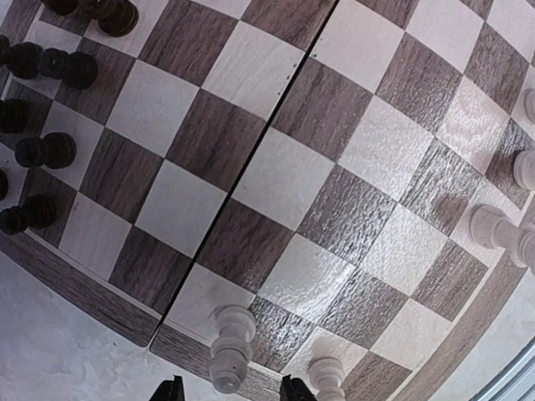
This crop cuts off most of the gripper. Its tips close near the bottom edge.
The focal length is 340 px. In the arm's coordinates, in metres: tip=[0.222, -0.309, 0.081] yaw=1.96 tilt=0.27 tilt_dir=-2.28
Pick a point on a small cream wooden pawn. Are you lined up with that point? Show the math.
Small cream wooden pawn: pixel (231, 350)
Where the gripper would land: (234, 377)
Gap right in the picture ≈ -0.001 m
Gap up in the picture ≈ 0.005 m
Picture right, in the arm's axes = (cos(yaw), sin(yaw)) = (cos(1.96), sin(1.96)) = (-0.379, 0.925)
Picture up, in the arm's axes = (-sin(yaw), cos(yaw)) = (-0.925, -0.379)
Move = gap right × picture right + gap up × picture up = -0.001 × (-0.379, 0.925) + 0.005 × (-0.925, -0.379) = (-0.004, -0.003) m
Goal = tip + move = (0.222, -0.309) + (-0.004, -0.003) = (0.218, -0.312) m
Length of the move = √((-0.004)² + (-0.003)²) = 0.005 m
Lined up (within 0.02 m)? 0.005 < 0.02, so yes
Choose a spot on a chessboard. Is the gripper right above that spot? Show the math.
Chessboard: pixel (291, 152)
Where the gripper would land: (234, 377)
Gap right in the picture ≈ 0.019 m
Gap up in the picture ≈ 0.069 m
Picture right, in the arm's axes = (cos(yaw), sin(yaw)) = (cos(1.96), sin(1.96)) = (-0.379, 0.925)
Picture up, in the arm's axes = (-sin(yaw), cos(yaw)) = (-0.925, -0.379)
Move = gap right × picture right + gap up × picture up = 0.019 × (-0.379, 0.925) + 0.069 × (-0.925, -0.379) = (-0.071, -0.009) m
Goal = tip + move = (0.222, -0.309) + (-0.071, -0.009) = (0.151, -0.318) m
Length of the move = √((-0.071)² + (-0.009)²) = 0.072 m
Lined up (within 0.02 m)? 0.072 ≥ 0.02, so no
